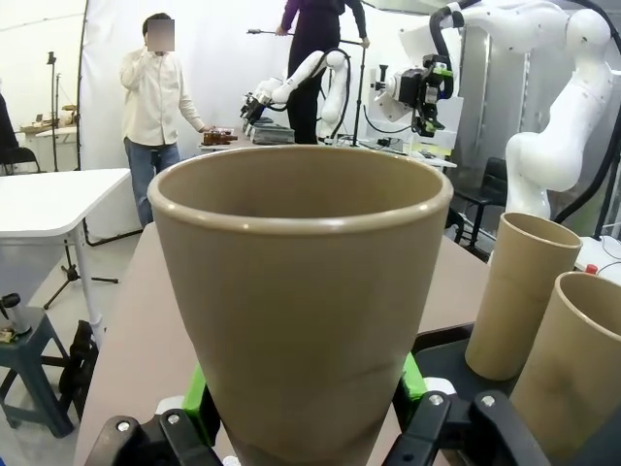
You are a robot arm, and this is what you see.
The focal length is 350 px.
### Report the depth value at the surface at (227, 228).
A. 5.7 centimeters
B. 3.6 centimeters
A

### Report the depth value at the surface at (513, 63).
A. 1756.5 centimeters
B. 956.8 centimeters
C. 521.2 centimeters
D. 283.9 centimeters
D

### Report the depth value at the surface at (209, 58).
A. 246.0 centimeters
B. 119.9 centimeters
A

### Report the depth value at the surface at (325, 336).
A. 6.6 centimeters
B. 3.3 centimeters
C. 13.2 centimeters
A

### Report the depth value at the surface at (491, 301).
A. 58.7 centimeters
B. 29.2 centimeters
B

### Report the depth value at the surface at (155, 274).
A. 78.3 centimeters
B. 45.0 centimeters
B

